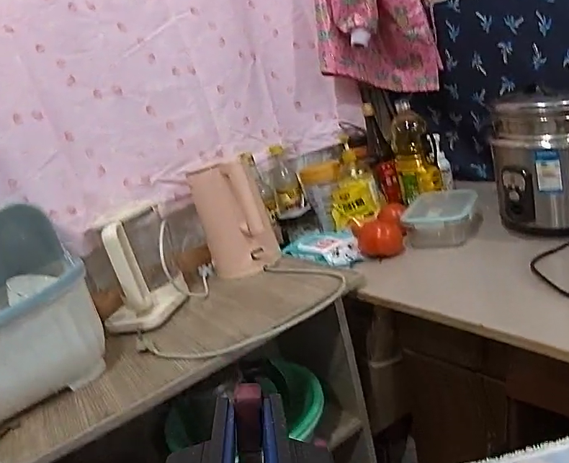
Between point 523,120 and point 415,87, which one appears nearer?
point 523,120

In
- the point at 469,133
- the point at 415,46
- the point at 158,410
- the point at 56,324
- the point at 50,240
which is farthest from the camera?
the point at 469,133

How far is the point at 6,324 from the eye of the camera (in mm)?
555

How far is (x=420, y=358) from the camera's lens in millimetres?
898

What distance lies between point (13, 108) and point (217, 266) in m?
0.56

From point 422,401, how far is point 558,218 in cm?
51.1

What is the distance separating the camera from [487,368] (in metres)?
0.74

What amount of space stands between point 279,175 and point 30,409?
794 millimetres

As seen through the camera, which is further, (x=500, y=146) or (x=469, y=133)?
(x=469, y=133)

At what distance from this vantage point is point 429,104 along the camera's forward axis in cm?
124.8

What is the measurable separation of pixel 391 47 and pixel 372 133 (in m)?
0.26

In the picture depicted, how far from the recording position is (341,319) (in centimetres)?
84.1

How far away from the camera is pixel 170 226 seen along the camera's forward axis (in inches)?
39.18

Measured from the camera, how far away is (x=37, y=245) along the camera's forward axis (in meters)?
0.74

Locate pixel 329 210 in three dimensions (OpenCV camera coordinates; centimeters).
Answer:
(10.6, -5.1, 105.4)

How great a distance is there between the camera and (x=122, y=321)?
32.34 inches

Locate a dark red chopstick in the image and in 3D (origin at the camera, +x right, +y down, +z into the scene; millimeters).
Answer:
(249, 417), at (-9, 50, 112)

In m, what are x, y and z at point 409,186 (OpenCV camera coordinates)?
(0.305, -0.115, 1.064)
